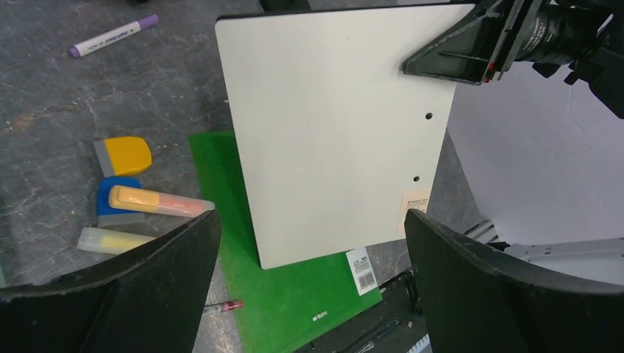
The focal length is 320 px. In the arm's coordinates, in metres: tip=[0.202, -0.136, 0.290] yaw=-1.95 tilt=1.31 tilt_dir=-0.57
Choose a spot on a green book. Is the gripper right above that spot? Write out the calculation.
Green book: pixel (299, 297)
Where the gripper would land: (175, 267)
Offset right in the picture ≈ 0.171 m
Offset up in the picture ≈ -0.033 m
Picture right, in the arm's axes = (cos(yaw), sin(yaw)) = (cos(-1.95), sin(-1.95)) = (-0.370, -0.929)
Picture up, in the arm's axes = (-sin(yaw), cos(yaw)) = (0.929, -0.370)
Move = offset right × picture right + offset up × picture up = 0.171 × (-0.370, -0.929) + (-0.033) × (0.929, -0.370) = (-0.094, -0.147) m
Target = tip + move = (0.202, -0.136) + (-0.094, -0.147) = (0.108, -0.283) m
Distance to move = √((-0.094)² + (-0.147)²) = 0.174 m
Lined up (within 0.02 m)? 0.174 ≥ 0.02, so no
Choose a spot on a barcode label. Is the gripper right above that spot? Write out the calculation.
Barcode label: pixel (365, 281)
Where the gripper would land: (175, 267)
Offset right in the picture ≈ 0.291 m
Offset up in the picture ≈ -0.008 m
Picture right, in the arm's axes = (cos(yaw), sin(yaw)) = (cos(-1.95), sin(-1.95)) = (-0.370, -0.929)
Picture up, in the arm's axes = (-sin(yaw), cos(yaw)) = (0.929, -0.370)
Move = offset right × picture right + offset up × picture up = 0.291 × (-0.370, -0.929) + (-0.008) × (0.929, -0.370) = (-0.115, -0.267) m
Target = tip + move = (0.202, -0.136) + (-0.115, -0.267) = (0.087, -0.403) m
Distance to move = √((-0.115)² + (-0.267)²) = 0.291 m
Lined up (within 0.02 m)? 0.291 ≥ 0.02, so no
